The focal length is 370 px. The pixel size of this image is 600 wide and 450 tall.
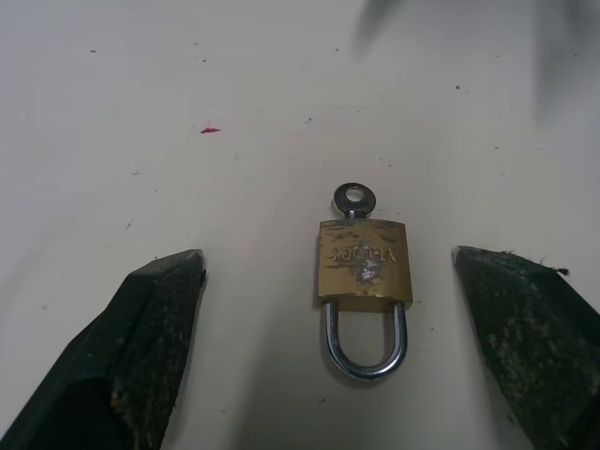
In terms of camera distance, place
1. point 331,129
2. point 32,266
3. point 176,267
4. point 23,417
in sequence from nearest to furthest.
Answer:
point 23,417
point 176,267
point 32,266
point 331,129

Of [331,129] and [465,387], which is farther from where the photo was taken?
[331,129]

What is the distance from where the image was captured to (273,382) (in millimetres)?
89

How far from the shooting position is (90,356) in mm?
59

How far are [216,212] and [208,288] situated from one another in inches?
1.00

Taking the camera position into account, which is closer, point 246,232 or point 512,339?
point 512,339

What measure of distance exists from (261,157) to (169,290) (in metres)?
0.06

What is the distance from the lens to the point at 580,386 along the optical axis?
0.190 ft

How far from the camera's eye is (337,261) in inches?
3.72

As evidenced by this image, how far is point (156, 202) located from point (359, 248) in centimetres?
6.7

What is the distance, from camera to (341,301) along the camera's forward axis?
0.303ft

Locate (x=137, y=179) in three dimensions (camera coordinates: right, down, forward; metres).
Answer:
(-0.054, -0.016, 0.123)

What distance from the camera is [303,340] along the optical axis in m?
0.10

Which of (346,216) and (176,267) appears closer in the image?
(176,267)

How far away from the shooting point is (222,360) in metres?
0.09

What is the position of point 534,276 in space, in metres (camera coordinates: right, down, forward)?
(0.046, 0.010, 0.072)

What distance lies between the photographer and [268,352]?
93 millimetres

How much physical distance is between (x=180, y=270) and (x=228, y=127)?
0.230 feet

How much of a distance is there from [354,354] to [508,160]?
8.5cm

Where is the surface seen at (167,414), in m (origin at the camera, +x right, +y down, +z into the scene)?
(-0.027, 0.038, 0.074)

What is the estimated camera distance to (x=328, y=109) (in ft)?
0.46

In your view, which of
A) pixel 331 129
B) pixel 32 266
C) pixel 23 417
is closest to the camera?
pixel 23 417
